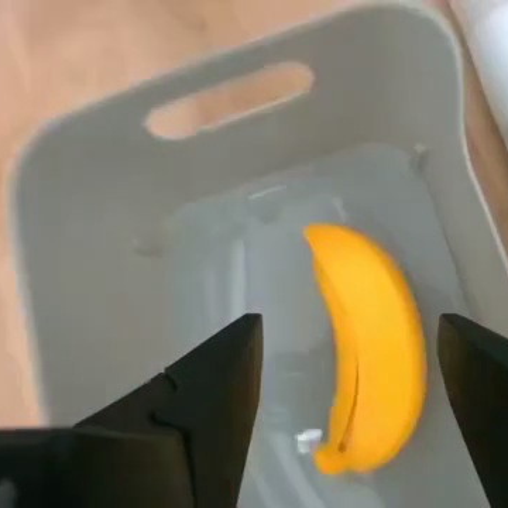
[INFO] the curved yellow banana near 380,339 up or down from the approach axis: down
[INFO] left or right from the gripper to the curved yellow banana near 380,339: right
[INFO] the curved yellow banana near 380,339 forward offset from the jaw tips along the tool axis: 4.2 centimeters
